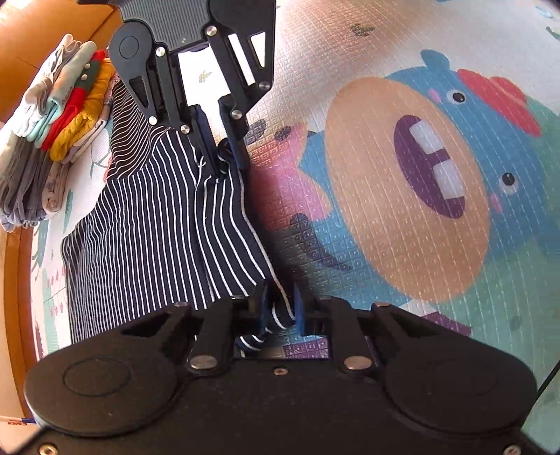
How much distance separates the camera from pixel (x=158, y=210)? A rough figure will do. Answer: Roughly 244 mm.
how far away is pixel (x=297, y=166) from pixel (x=158, y=210)
A rough figure will do. Answer: About 149 mm apart.
What's the distance from my viewpoint to pixel (x=397, y=23)? A rough figure will do. Answer: Around 177 mm.
